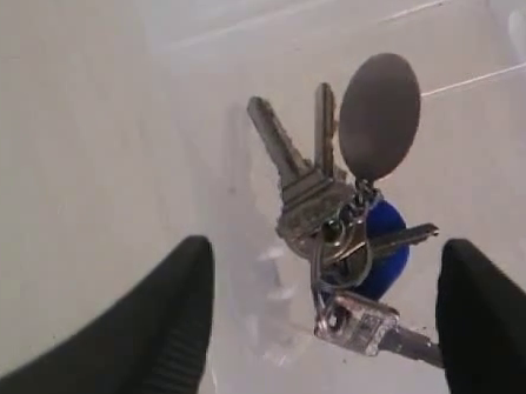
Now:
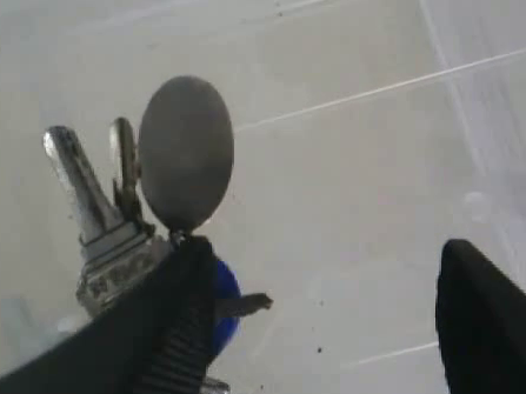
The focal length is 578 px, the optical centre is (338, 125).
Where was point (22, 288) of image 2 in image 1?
hidden
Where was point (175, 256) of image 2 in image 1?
on the gripper
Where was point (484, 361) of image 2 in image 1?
on the gripper
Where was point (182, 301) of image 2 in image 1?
on the gripper
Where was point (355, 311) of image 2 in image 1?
hidden
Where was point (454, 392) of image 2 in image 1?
on the gripper
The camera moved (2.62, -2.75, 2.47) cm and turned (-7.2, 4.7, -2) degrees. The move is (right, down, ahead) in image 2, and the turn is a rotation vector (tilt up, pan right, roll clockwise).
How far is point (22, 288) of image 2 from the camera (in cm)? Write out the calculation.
Match in image 1: hidden, so can't triangulate
Depth ≈ 26.3 cm
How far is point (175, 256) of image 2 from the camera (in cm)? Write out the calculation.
Match in image 1: it moves with the camera, so can't triangulate
Depth ≈ 10.4 cm
